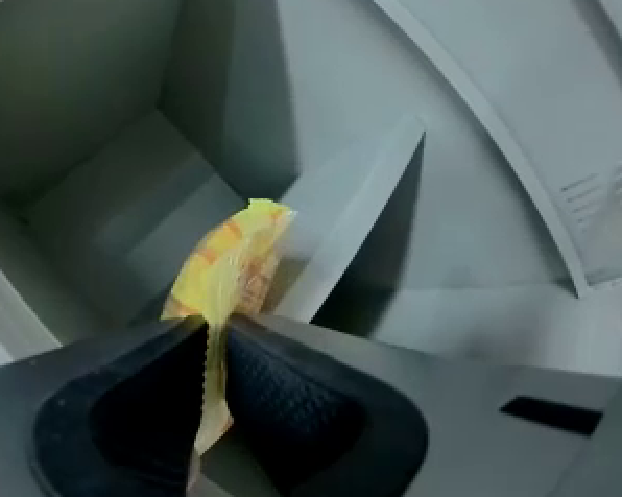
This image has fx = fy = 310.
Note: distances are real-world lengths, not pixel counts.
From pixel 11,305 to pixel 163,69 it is 0.40 meters.
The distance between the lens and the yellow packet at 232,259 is 0.11 meters.
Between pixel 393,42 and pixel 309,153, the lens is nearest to pixel 393,42.
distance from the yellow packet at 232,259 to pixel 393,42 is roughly 0.19 meters
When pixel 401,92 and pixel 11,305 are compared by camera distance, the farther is pixel 401,92.
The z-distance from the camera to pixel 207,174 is 0.50 meters.
